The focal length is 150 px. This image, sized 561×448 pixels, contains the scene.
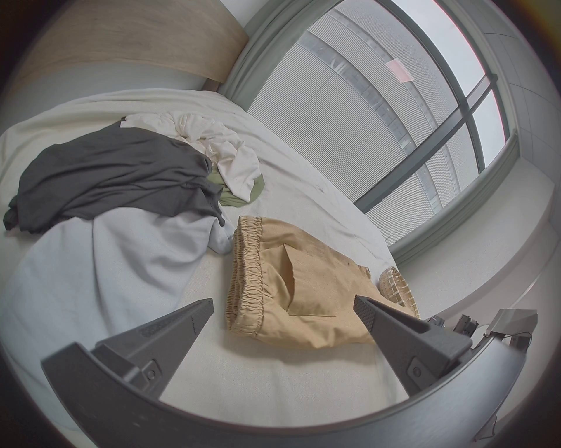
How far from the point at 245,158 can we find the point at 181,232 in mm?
249

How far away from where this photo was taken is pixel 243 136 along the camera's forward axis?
1.778 feet

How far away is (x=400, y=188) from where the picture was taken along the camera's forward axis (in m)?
1.159

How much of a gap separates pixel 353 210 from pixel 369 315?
1093 mm

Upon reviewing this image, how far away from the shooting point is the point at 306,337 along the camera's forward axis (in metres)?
0.162

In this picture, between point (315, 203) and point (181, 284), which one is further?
point (315, 203)

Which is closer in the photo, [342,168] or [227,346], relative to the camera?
[227,346]

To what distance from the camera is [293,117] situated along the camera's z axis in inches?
39.07

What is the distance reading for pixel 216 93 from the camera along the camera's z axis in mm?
772

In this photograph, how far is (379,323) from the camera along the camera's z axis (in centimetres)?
6.5

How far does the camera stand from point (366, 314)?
0.259 ft

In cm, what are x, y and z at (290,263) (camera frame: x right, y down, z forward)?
(1.6, 6.1, 22.9)

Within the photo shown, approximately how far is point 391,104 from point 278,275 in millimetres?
1515

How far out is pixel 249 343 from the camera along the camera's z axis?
0.155 metres

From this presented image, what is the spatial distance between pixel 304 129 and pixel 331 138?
0.743 ft

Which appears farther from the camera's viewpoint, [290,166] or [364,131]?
[364,131]

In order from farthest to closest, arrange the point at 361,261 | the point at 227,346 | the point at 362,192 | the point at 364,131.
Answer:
the point at 362,192 > the point at 364,131 > the point at 361,261 > the point at 227,346

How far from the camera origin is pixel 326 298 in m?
0.237

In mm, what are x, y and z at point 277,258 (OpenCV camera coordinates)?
(-3, 51, 225)

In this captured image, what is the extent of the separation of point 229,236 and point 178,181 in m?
0.112

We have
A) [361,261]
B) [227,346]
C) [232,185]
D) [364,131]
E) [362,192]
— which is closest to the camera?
[227,346]

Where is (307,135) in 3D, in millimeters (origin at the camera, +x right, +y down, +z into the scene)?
(213, -694, 1068)

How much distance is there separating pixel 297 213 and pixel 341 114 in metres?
1.058
